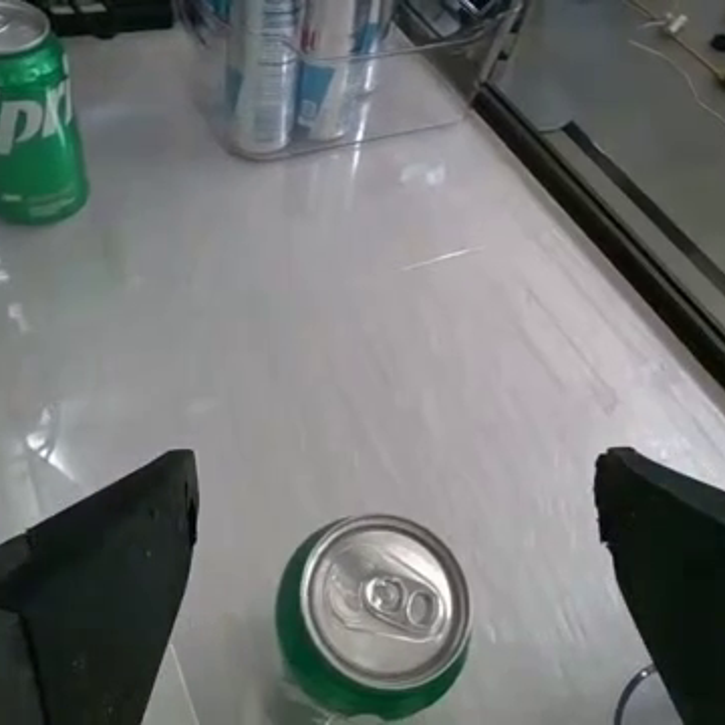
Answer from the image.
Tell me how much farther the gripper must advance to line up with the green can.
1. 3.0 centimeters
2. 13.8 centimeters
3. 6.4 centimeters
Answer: 3
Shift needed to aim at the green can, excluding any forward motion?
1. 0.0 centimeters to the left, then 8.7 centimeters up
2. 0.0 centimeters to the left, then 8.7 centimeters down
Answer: 2
